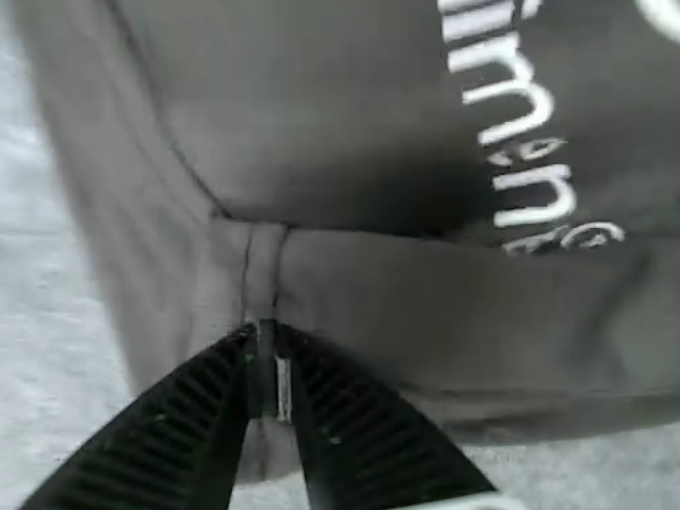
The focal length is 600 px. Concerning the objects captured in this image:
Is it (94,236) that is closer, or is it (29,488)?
(94,236)

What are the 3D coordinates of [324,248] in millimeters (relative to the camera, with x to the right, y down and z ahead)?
(-4, -1, 134)

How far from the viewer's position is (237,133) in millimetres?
125

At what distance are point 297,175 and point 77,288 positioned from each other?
61mm

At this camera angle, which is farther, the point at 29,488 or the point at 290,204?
the point at 29,488

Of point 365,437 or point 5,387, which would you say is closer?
point 365,437

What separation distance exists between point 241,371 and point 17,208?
0.065m

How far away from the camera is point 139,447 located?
9.0cm

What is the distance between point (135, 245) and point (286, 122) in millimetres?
45

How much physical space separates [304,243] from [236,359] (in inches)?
1.22

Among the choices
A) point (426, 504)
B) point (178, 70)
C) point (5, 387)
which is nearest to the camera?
point (426, 504)

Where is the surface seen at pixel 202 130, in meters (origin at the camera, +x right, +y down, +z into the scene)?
(-0.029, -0.026, 0.124)

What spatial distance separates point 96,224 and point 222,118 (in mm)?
38

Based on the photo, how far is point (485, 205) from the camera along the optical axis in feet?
0.459

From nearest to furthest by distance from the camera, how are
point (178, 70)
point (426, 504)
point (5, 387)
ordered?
point (426, 504) < point (178, 70) < point (5, 387)

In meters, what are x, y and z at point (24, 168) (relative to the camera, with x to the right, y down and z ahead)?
(-0.068, -0.019, 0.126)

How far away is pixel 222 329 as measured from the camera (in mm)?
136

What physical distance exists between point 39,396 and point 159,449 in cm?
8.8

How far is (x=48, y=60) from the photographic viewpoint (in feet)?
0.380

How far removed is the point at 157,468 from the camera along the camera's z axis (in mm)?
87

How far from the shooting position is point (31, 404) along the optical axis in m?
0.160

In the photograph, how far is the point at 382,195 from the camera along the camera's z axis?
134 millimetres

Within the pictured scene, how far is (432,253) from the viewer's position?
13.6 centimetres
